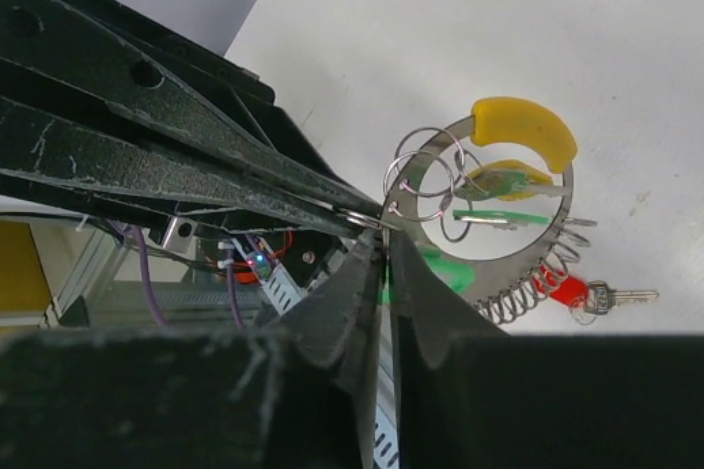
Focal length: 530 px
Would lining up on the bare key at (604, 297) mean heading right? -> Yes
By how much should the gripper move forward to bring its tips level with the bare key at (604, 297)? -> Looks like 0.099m.
